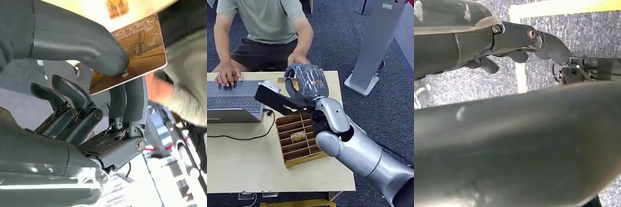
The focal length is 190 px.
Operator: I'd like to know which is nearer the camera: pixel column 123, row 23 or pixel column 173, row 42.
Robot: Pixel column 123, row 23 is closer to the camera.
Operator: Camera-to-pixel column 195, row 119 range? Roughly is fine.
Robot: 75 cm, roughly.
Operator: What is the depth value of pixel column 196, row 102? Roughly is fine.
Robot: The camera is 74 cm from pixel column 196, row 102.
Operator: Now find how far pixel column 123, row 23 is from pixel column 196, row 102. Roughly is fine.
Robot: That's roughly 45 cm.
Operator: how far is pixel column 195, row 119 from pixel column 173, row 42 in real life
Roughly is fine.
Robot: Estimated: 39 cm.
